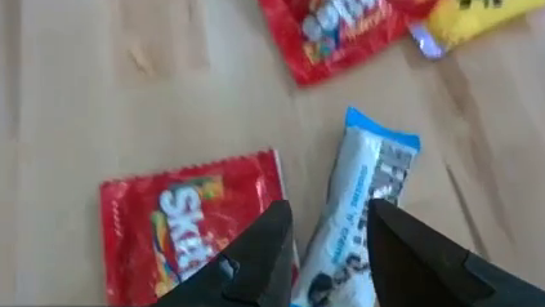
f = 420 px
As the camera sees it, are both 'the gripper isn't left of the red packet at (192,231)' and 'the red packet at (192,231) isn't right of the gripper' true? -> yes
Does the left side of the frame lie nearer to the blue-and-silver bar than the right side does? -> no
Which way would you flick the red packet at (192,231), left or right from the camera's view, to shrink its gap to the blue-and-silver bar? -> right
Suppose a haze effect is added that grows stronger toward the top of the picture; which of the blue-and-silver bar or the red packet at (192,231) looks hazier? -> the blue-and-silver bar
